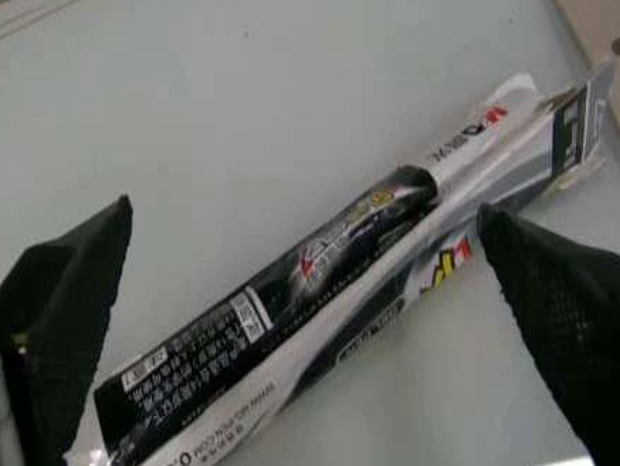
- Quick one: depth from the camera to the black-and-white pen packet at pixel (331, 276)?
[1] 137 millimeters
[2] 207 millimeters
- 1
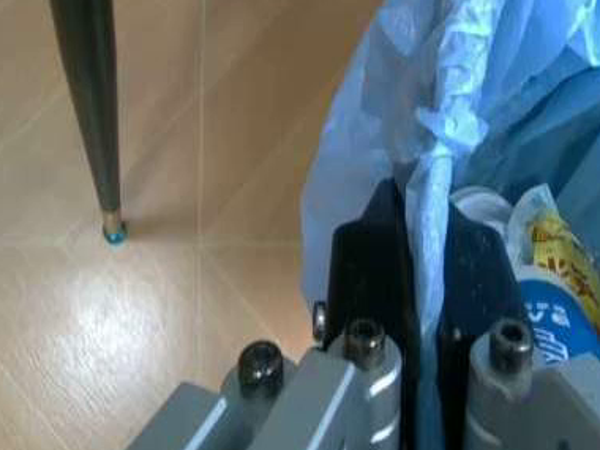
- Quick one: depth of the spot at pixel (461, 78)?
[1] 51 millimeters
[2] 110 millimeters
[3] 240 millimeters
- 2
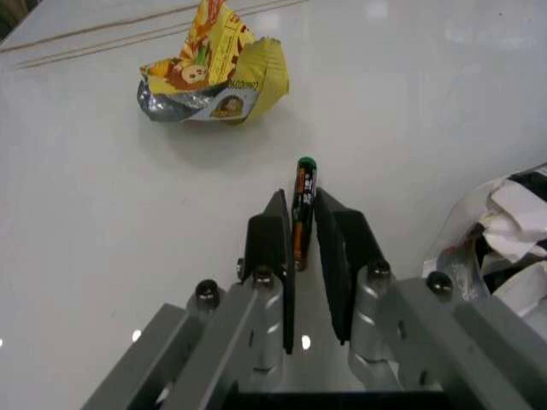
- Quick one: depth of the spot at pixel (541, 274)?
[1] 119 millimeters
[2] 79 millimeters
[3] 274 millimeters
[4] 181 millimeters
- 2
